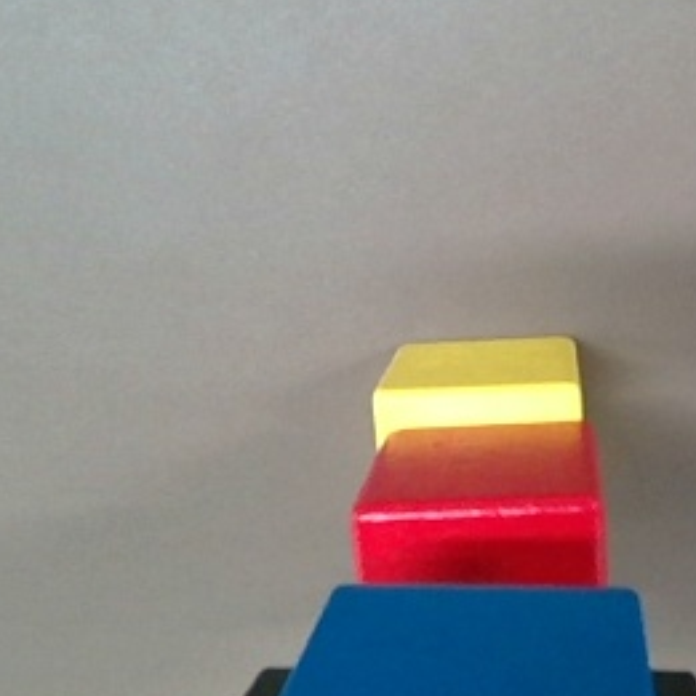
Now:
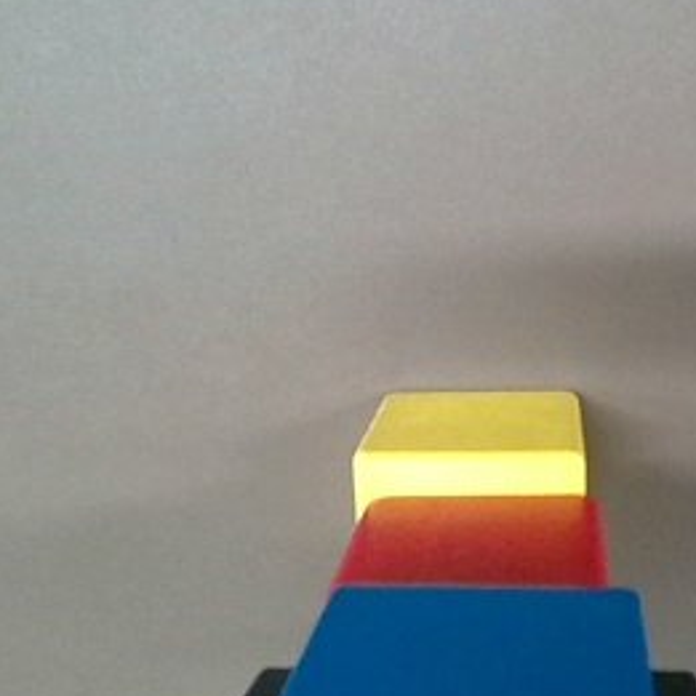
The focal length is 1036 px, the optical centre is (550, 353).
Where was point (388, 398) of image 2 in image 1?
[401, 348]
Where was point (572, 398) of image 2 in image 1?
[570, 343]
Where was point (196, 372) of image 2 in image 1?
[226, 332]
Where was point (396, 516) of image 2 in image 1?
[413, 442]
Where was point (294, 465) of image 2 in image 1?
[319, 415]
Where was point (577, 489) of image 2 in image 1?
[574, 415]
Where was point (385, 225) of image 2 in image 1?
[393, 190]
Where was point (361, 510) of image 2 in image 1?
[381, 442]
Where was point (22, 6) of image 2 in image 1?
[59, 4]
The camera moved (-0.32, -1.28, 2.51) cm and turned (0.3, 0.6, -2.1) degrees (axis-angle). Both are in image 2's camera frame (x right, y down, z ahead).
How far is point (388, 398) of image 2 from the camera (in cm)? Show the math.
Match in image 1: (401, 348)
Lens distortion: small
With the camera's turn undone = (401, 348) rotated by (-0.3, -0.6, 2.1) degrees = (390, 348)
Disparity in y = 348 - 398 = -50 px
Pixels from centre = 348 - 353 = -5 px
Depth = (focal length * move down - pixels from centre * move ahead) / disparity = (1036 * (-1.28) - (-5) * 2.51) / (-50) = (-1326.08 - (-12.55)) / (-50) = -1313.53 / (-50) = 26.3 cm
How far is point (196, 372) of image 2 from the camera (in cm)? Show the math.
Match in image 1: (226, 332)
Lens distortion: small
With the camera's turn undone = (226, 332) rotated by (-0.3, -0.6, 2.1) degrees = (215, 325)
Disparity in y = 325 - 372 = -47 px
Pixels from centre = 325 - 353 = -28 px
Depth = (focal length * move down - pixels from centre * move ahead) / disparity = (1036 * (-1.28) - (-28) * 2.51) / (-47) = (-1326.08 - (-70.28)) / (-47) = -1255.8 / (-47) = 26.7 cm
